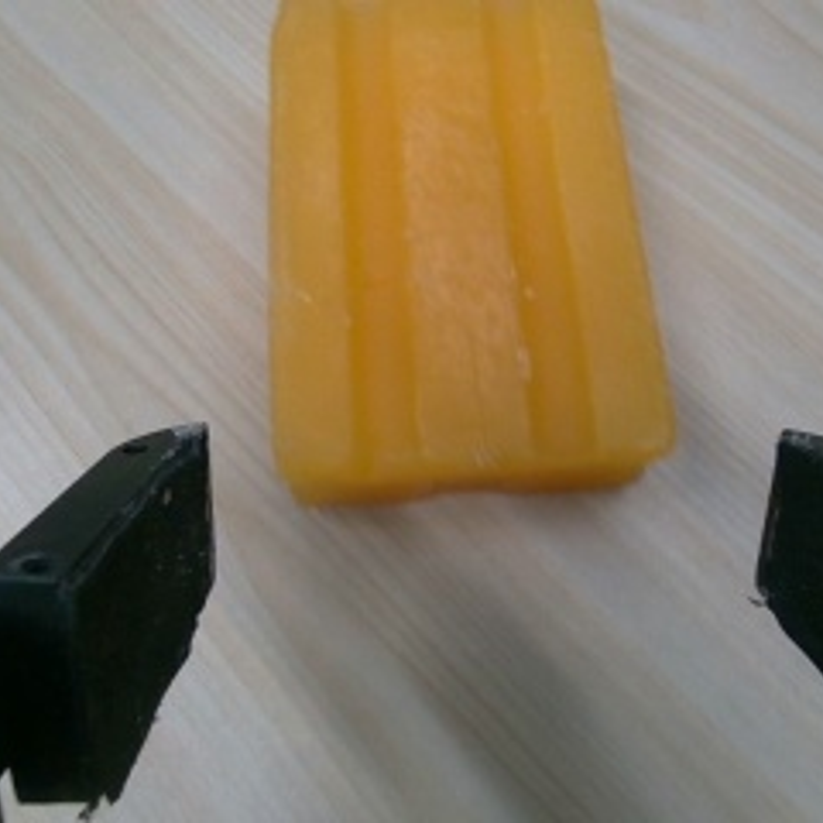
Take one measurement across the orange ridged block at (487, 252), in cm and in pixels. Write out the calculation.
Real size ≈ 7.0 cm
Edges: (272, 252), (642, 252)
Size in the image = 642 − 272 = 370 px
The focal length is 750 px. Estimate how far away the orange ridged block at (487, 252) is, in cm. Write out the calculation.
Depth = focal length × real size / size in the image = 750 × 7.0 / 370 = 14.2 cm
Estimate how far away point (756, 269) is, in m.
0.173
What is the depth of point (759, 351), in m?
0.166
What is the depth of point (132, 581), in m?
0.073
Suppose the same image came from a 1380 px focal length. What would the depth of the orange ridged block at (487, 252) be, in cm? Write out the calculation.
Depth = focal length × real size / size in the image = 1380 × 7.0 / 370 = 26.1 cm
